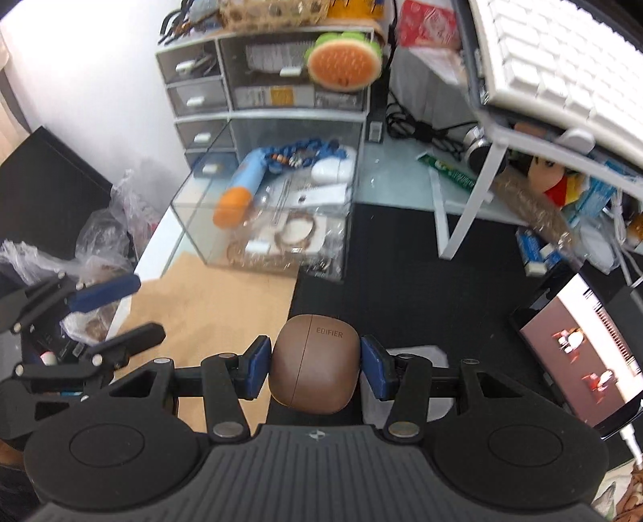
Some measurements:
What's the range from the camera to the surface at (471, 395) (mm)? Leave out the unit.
67
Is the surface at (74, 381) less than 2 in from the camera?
no
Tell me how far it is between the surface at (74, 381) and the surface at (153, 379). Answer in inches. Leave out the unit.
3.5
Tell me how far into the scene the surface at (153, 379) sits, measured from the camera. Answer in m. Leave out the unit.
0.077
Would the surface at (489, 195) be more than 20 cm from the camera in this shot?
yes
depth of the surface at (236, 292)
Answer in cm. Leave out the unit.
26.2
